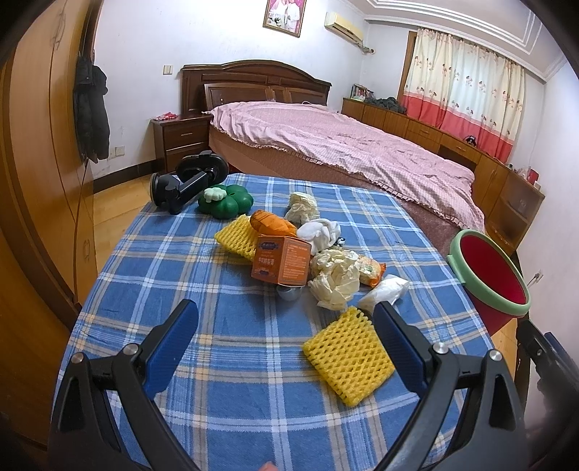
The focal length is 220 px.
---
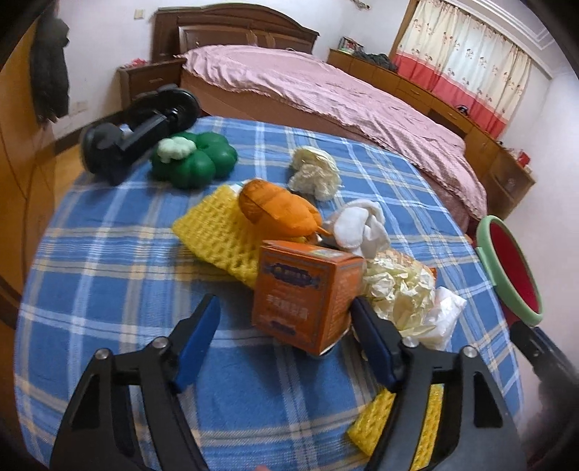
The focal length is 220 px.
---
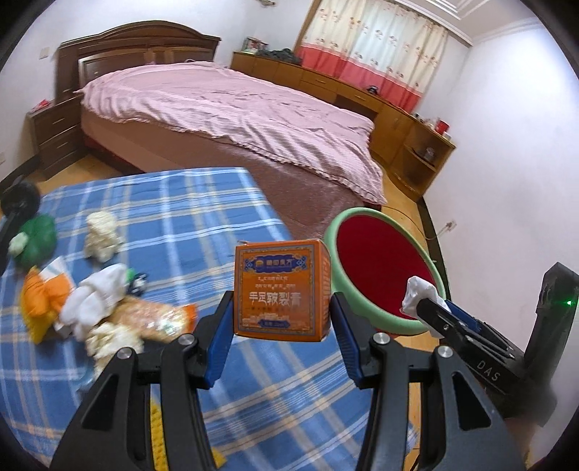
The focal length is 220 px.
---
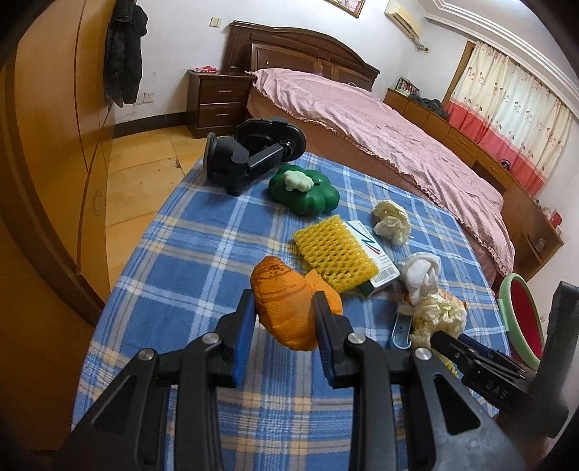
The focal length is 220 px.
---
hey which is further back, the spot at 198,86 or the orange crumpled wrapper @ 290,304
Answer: The spot at 198,86
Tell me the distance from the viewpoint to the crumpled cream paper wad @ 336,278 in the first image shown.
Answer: 235 mm
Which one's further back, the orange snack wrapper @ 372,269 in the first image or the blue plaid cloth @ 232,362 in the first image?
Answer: The orange snack wrapper
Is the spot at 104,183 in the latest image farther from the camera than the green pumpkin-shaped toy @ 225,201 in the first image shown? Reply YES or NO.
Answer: YES
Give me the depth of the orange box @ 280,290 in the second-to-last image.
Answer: 98 mm
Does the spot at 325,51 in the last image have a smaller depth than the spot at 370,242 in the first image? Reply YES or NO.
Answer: NO
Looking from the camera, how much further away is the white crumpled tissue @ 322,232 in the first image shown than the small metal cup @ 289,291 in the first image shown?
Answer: 46 mm
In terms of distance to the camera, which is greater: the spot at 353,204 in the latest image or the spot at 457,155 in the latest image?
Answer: The spot at 457,155 in the latest image
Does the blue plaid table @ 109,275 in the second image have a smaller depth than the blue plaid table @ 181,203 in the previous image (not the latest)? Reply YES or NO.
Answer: YES
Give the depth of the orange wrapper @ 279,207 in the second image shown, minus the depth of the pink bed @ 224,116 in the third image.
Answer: -670 mm
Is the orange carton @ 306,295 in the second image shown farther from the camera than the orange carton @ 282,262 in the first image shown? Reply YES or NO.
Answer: NO
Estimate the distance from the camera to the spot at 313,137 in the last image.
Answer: 1109 mm
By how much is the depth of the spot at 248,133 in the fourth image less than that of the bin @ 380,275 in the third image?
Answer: 166 mm
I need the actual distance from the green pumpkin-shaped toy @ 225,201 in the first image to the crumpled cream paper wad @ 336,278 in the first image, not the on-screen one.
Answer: 219 mm
